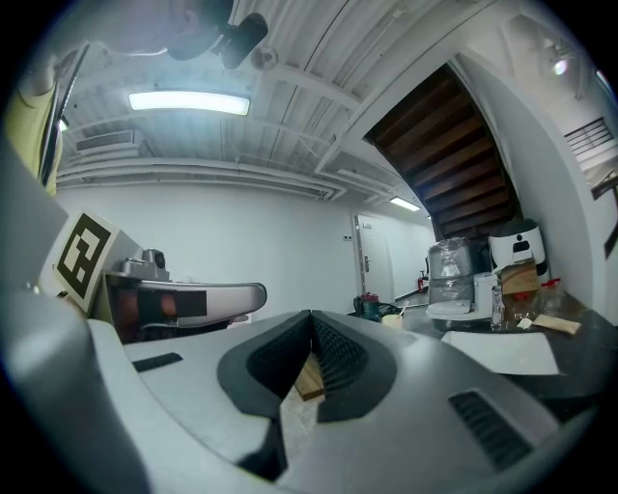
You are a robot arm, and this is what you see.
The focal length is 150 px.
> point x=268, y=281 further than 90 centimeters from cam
Yes
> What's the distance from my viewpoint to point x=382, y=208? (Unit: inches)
138.9 inches
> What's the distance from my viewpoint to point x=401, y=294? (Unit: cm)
326.0 centimeters
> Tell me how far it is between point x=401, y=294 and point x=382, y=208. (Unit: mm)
2268 millimeters
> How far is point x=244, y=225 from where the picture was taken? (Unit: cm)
204.4 centimeters
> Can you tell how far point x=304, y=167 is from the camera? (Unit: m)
2.293 meters
